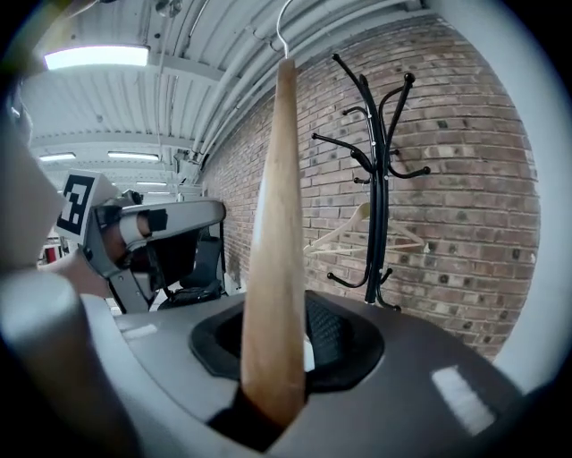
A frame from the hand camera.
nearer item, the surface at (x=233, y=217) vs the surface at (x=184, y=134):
The surface at (x=233, y=217).
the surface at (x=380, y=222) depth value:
0.30 m.
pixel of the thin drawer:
Not in frame.
